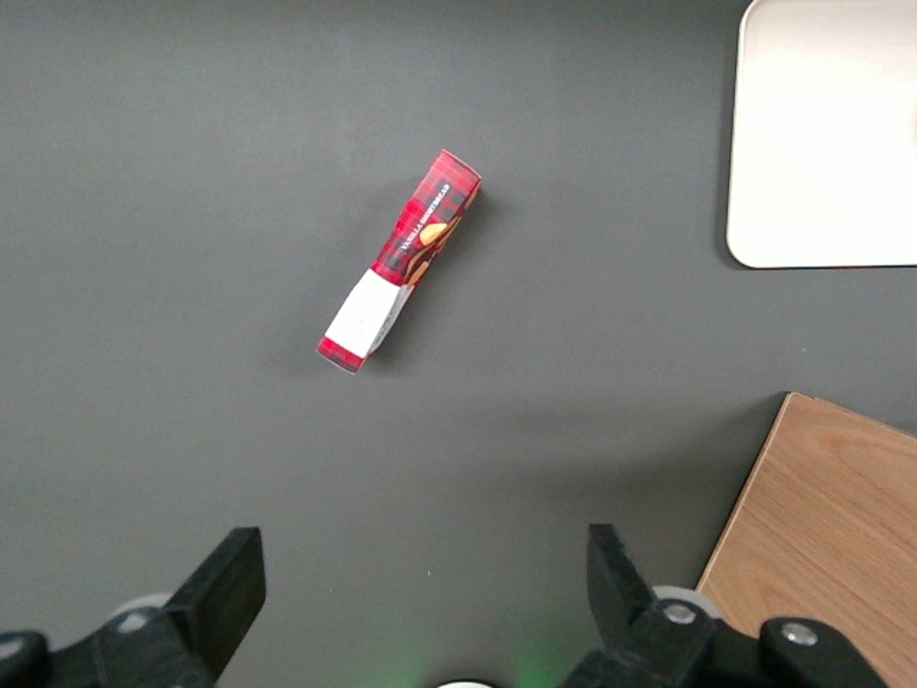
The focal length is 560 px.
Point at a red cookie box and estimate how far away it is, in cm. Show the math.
Position in the image: (400, 263)
Endpoints: (335, 364), (464, 162)
Apparent size = √((464 - 335)² + (364 - 162)²) = 240 px
Real size ≈ 20.9 cm
Depth = focal length × real size / apparent size = 560 × 20.9 / 240 = 48.8 cm
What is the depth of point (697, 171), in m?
0.57
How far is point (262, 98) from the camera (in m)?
0.56
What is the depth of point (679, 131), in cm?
56.1
